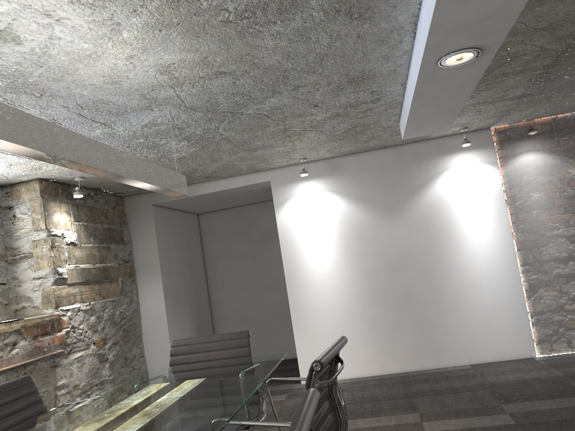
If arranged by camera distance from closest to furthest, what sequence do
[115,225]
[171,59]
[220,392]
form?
[220,392]
[171,59]
[115,225]

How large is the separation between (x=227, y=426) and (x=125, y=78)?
5.58ft

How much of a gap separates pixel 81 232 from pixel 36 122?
3.05m

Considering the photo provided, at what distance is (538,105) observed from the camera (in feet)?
11.2

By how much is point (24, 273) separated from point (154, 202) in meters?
1.60

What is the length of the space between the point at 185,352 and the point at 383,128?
2.39 m

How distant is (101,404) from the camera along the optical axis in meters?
2.06

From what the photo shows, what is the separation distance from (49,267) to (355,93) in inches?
107

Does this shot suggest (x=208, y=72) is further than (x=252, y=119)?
No

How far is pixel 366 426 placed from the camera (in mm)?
3392

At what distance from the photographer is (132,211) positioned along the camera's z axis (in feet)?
17.4

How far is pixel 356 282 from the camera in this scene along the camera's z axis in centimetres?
483

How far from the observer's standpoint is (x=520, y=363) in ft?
14.4

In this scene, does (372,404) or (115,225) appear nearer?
(372,404)

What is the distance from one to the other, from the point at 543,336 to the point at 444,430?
165cm

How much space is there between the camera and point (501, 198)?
4.66 metres

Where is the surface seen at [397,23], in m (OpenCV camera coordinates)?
(0.49, -0.86, 2.23)

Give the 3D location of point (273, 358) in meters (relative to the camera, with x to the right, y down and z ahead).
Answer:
(-0.07, 0.72, 2.52)

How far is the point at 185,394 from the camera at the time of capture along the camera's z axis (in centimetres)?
201

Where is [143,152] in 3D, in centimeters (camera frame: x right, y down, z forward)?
(-108, -47, 372)

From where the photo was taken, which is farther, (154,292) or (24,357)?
(154,292)

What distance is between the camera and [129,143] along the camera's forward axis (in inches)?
134

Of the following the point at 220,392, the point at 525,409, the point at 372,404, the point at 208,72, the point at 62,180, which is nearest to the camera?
the point at 220,392
